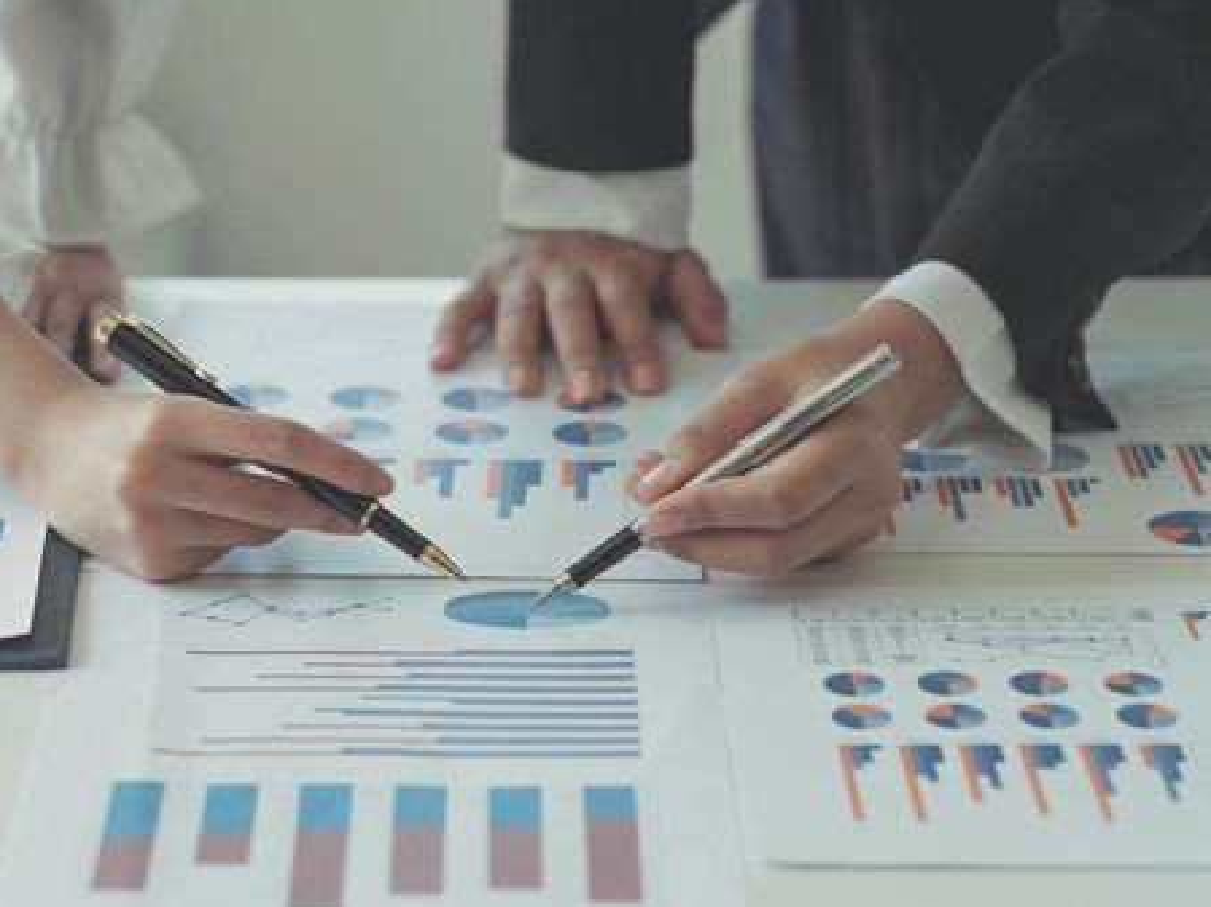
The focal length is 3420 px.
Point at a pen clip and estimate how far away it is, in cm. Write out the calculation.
Position in the image: (165, 345)
Endpoints: (125, 313), (216, 383)
Span in pixels = √((216 - 125)² + (383 - 313)²) = 115 px
Physical span ≈ 3.5 cm
Depth = focal length × physical span / span in pixels = 3420 × 3.5 / 115 = 104.1 cm
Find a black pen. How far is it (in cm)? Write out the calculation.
Position in the image: (741, 461)
Endpoints: (531, 604), (894, 353)
Span in pixels = √((894 - 531)² + (604 - 353)²) = 441 px
Physical span ≈ 13.3 cm
Depth = focal length × physical span / span in pixels = 3420 × 13.3 / 441 = 103.1 cm
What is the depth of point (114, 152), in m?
1.253
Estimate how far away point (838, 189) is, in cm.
146.9
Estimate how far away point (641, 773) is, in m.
0.933
